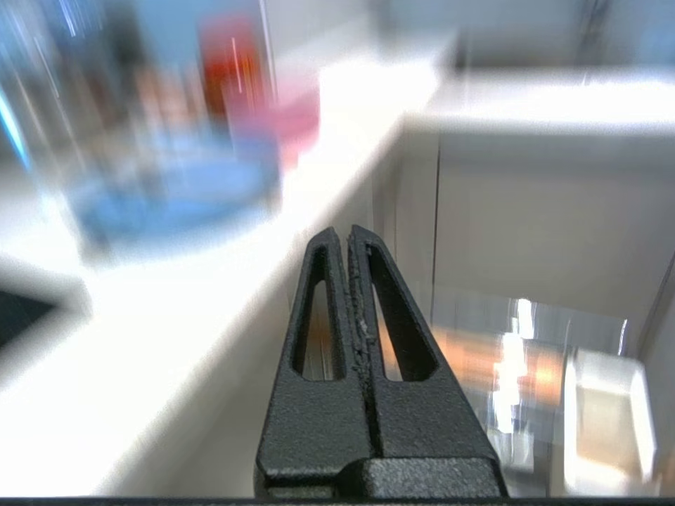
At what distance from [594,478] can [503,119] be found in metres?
0.411

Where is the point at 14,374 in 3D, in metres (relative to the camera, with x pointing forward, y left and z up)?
(0.255, 0.192, -0.072)

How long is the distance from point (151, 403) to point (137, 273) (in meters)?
0.131

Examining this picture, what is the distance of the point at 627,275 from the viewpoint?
0.674 meters

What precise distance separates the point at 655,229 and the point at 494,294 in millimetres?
233

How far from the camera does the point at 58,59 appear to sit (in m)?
0.537

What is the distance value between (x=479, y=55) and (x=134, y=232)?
0.875 metres

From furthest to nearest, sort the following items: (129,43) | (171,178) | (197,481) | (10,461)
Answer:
1. (129,43)
2. (171,178)
3. (197,481)
4. (10,461)

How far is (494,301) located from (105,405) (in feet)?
2.164

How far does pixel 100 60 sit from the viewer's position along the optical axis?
0.592 meters

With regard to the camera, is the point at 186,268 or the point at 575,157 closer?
the point at 186,268

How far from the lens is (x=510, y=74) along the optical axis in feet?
3.252

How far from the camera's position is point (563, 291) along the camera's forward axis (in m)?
0.722

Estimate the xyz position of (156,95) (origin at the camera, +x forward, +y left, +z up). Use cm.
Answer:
(61.4, 25.0, 21.6)

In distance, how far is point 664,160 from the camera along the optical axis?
574 millimetres

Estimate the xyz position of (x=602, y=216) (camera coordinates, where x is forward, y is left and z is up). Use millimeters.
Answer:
(637, -352, 48)

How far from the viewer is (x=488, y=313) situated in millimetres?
793

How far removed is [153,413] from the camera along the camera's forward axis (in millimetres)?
231

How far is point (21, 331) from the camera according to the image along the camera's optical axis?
0.283 meters

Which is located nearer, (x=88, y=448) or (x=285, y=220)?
(x=88, y=448)

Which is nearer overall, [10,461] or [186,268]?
[10,461]

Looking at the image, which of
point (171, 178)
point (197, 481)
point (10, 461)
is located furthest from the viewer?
point (171, 178)

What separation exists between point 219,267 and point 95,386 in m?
0.120
